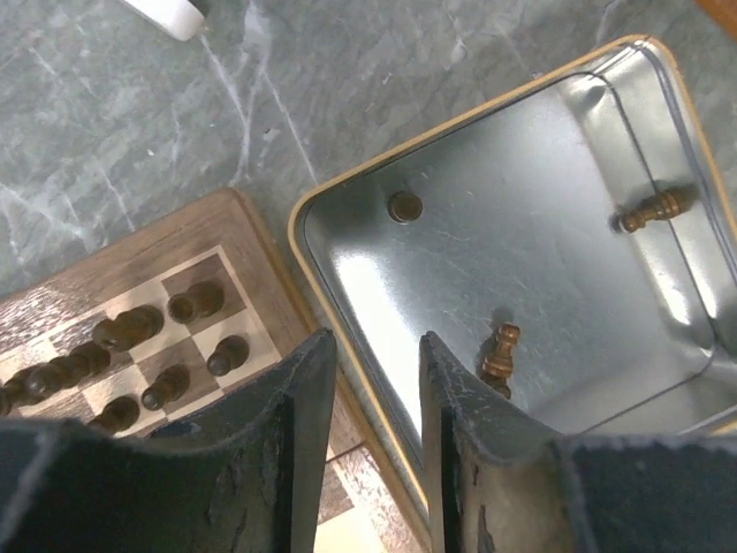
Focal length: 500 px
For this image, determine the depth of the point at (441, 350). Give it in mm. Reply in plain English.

It's 120 millimetres away.

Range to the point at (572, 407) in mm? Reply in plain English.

Approximately 274 millimetres.

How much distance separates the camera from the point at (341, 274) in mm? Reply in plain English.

The camera is 265 millimetres from the point at (341, 274).

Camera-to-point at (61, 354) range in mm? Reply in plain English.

It's 248 millimetres away.

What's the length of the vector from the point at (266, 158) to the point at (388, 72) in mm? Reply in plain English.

They're about 78 millimetres apart.

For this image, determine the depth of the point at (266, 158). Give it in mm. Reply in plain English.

263 millimetres.

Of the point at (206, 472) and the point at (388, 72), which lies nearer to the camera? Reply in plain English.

That's the point at (206, 472).

